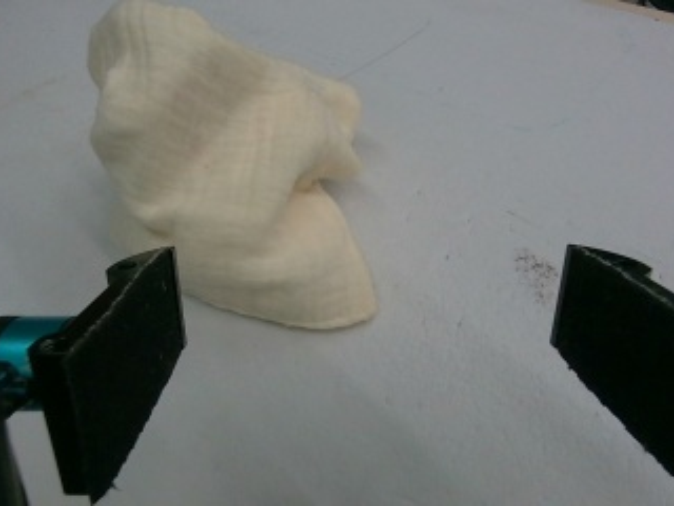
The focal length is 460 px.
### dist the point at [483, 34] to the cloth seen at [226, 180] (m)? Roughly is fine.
0.27

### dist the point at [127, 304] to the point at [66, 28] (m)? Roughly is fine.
0.38

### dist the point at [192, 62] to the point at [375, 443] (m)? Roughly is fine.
0.14

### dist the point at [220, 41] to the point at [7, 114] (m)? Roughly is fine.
0.20

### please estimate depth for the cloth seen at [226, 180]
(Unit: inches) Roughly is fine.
7

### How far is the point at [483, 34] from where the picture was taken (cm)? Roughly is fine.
34

